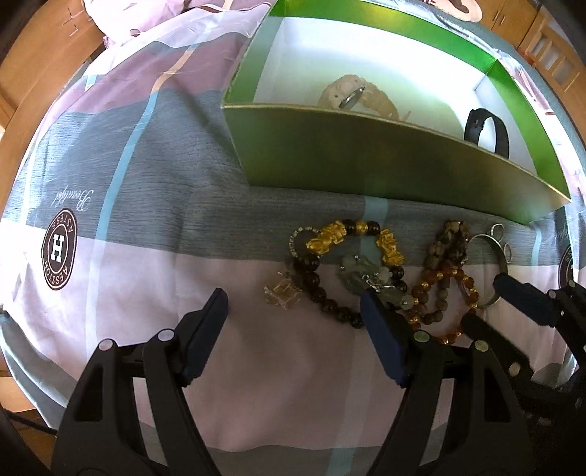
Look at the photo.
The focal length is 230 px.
> What's the z-distance of the spot at (307, 70) from the camera in inches?
7.1 inches.
> Camera-to-spot at (377, 339) range in inches?
3.6 inches.
> Give me the depth of the spot at (407, 126). (Unit: inches)
2.9 inches.
> Which of these two is further from the camera: the spot at (186, 296), the spot at (214, 142)?
The spot at (214, 142).
> How far off is the spot at (358, 90) from whoever took this picture in inches?
5.1 inches.
> Roughly how far is the spot at (407, 126) from the spot at (307, 70) in the actual scene in inches?
6.3 inches.
> What's the camera depth reading for the spot at (255, 263) in inches?
5.2 inches.
